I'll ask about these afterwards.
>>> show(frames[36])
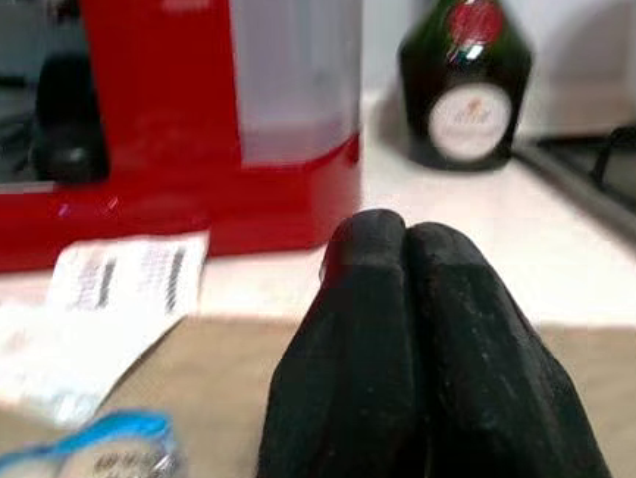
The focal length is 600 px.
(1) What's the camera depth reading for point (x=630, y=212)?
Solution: 0.345 m or so.
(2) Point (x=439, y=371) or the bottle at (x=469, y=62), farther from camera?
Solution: the bottle at (x=469, y=62)
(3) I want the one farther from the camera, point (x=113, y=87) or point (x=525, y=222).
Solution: Point (x=525, y=222) lies farther out.
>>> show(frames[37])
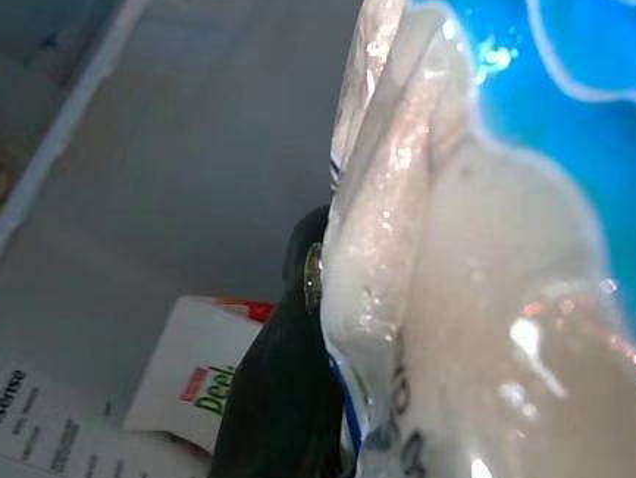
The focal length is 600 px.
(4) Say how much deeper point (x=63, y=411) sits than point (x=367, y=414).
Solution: Around 0.181 m deeper.
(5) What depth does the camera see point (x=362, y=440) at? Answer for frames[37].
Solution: Maybe 0.064 m.
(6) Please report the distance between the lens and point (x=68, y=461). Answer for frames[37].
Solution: About 0.230 m.
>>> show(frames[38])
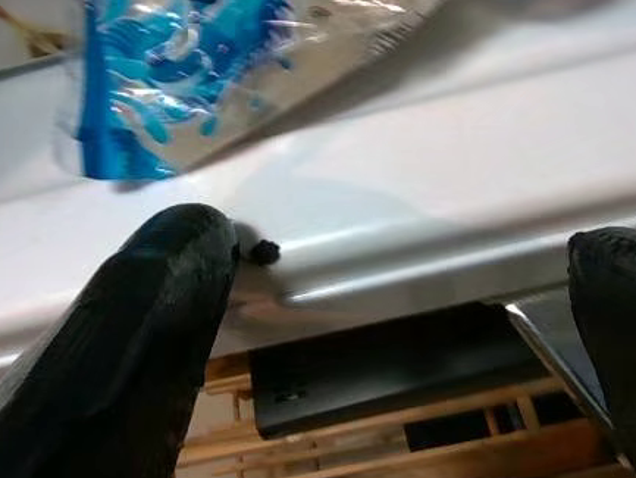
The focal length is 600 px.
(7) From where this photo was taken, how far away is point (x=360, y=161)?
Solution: Roughly 0.118 m.
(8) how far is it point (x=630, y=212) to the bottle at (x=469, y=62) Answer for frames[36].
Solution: They're about 0.146 m apart.
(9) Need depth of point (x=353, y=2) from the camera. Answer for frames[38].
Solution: Its depth is about 0.110 m.
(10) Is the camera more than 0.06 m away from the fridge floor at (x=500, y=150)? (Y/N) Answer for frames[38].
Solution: Y
